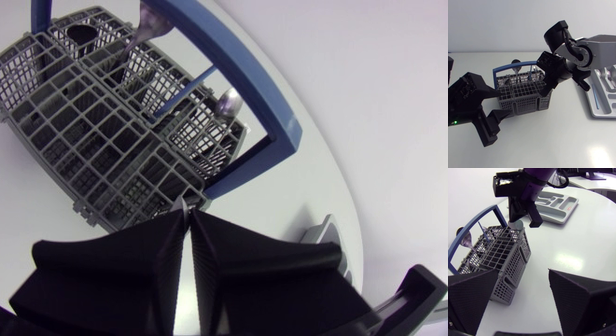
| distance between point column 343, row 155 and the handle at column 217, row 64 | 62 cm |
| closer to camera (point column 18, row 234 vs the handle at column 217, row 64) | the handle at column 217, row 64 |
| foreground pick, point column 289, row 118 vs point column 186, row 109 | point column 289, row 118 |
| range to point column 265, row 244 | 6 cm |
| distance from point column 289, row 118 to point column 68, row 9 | 45 cm |
